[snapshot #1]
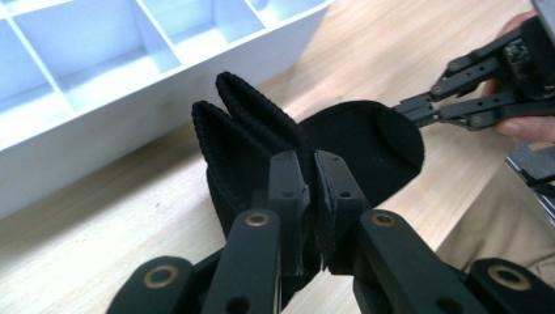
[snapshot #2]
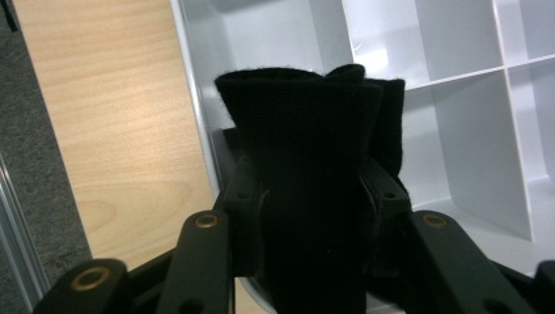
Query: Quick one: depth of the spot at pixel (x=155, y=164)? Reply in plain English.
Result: Maybe 16.9 cm.
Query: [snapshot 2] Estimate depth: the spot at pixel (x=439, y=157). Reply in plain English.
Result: It's about 17.2 cm away.
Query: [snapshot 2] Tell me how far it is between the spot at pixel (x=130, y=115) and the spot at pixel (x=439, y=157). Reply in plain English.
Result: ~18.7 cm
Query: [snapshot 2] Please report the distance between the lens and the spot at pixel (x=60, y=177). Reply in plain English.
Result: About 75.1 cm from the camera.
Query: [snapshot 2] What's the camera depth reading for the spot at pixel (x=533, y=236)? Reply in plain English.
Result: It's about 12.0 cm away.
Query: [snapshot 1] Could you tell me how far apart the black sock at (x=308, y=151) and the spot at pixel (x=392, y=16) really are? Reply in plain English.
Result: 27.4 cm or so.
